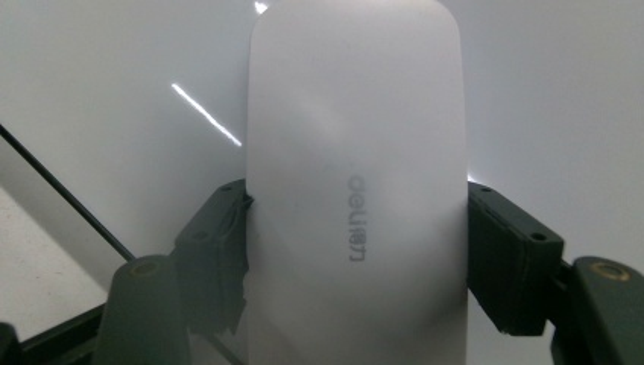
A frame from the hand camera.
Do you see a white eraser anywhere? yes
